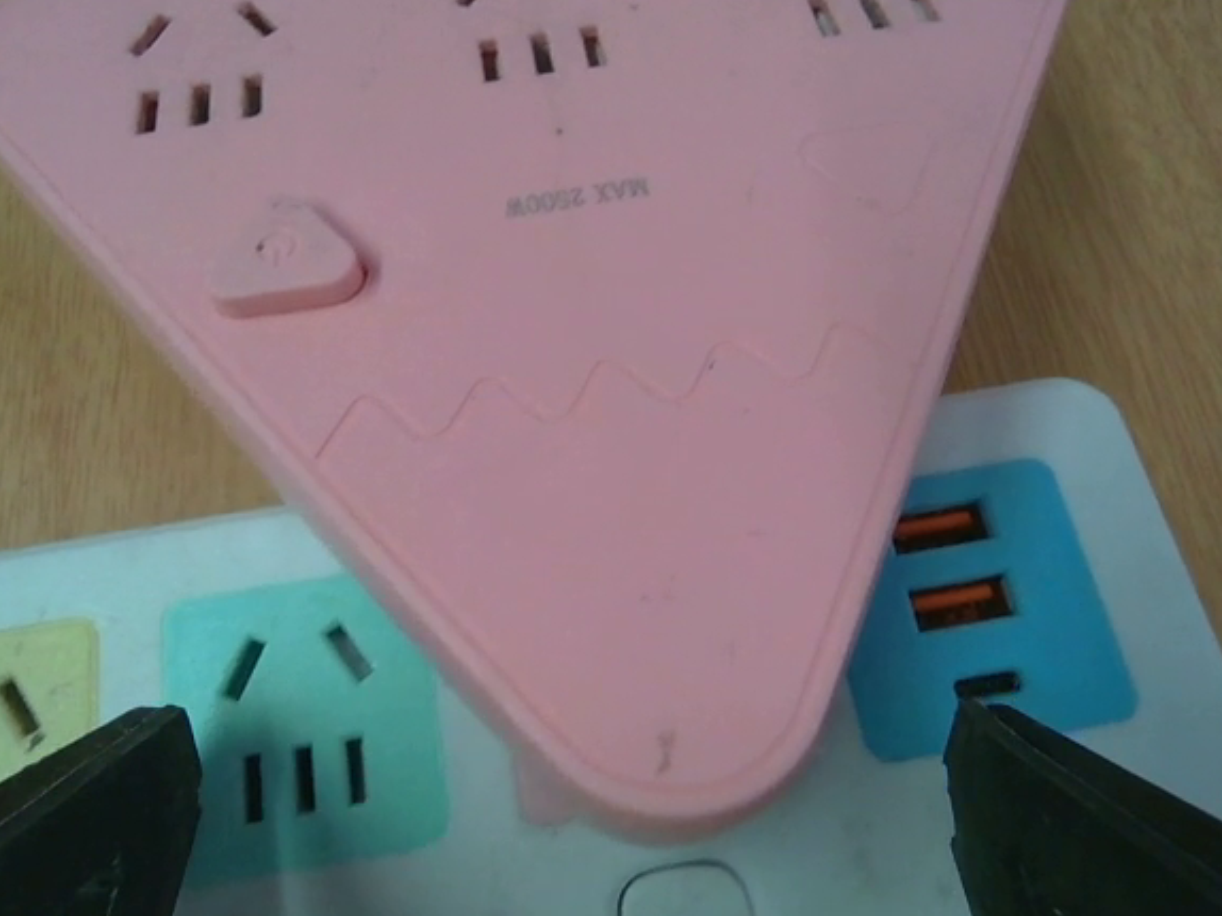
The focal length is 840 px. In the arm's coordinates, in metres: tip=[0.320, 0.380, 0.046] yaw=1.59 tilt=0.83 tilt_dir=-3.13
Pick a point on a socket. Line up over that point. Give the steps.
Socket: pixel (590, 361)
Going straight down, the gripper lands at: (567, 752)
Error right in the picture ≈ 0.003 m
Error up in the picture ≈ 0.036 m
Picture right, in the arm's axes = (cos(yaw), sin(yaw)) = (cos(1.59), sin(1.59)) = (-0.019, 1.000)
Picture up, in the arm's axes = (-sin(yaw), cos(yaw)) = (-1.000, -0.019)
Move = error right × picture right + error up × picture up = 0.003 × (-0.019, 1.000) + 0.036 × (-1.000, -0.019) = (-0.036, 0.002) m
New position = tip + move = (0.320, 0.380) + (-0.036, 0.002) = (0.284, 0.382) m
Distance to move = √((-0.036)² + 0.002²) = 0.036 m
Lined up before moving (within 0.02 m)? 0.036 ≥ 0.02, so no
